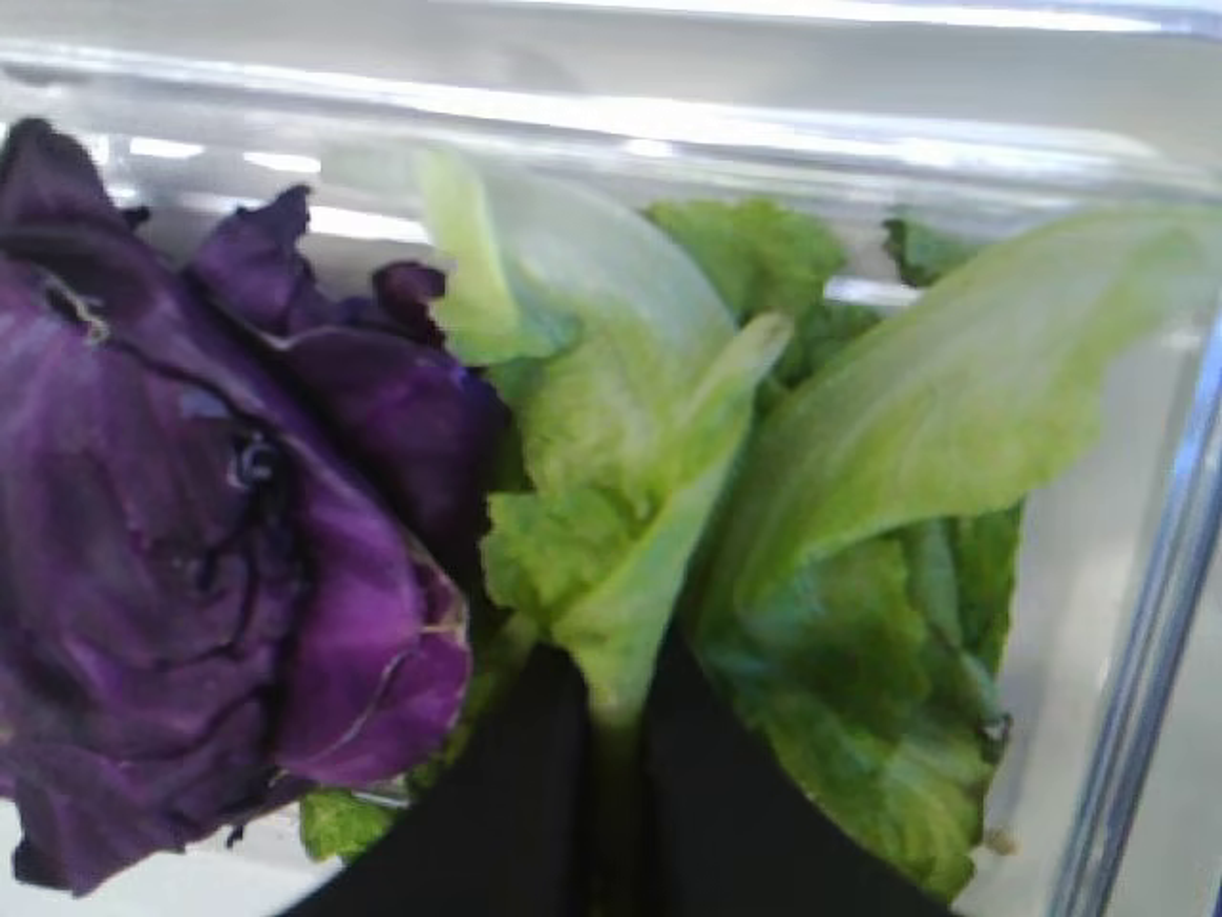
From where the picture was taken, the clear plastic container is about 12.8 centimetres away.
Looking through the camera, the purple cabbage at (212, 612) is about 12.4 centimetres away.
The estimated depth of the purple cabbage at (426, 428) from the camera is 12.3 centimetres.
